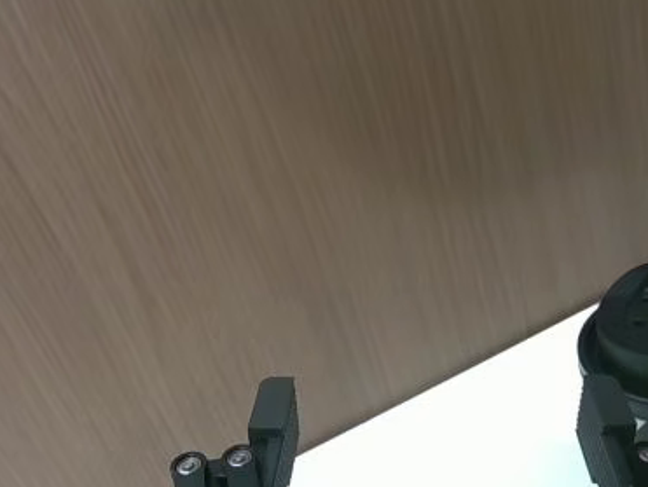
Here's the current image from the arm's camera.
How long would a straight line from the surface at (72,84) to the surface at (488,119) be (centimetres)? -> Approx. 22.2 cm
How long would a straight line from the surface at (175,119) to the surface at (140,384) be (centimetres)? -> Approx. 14.2 cm
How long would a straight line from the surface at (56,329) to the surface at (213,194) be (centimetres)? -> Approx. 10.2 cm
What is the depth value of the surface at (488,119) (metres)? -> Approx. 0.400 m
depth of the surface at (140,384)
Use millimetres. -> Approx. 380 mm
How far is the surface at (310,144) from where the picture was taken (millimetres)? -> Approx. 372 mm
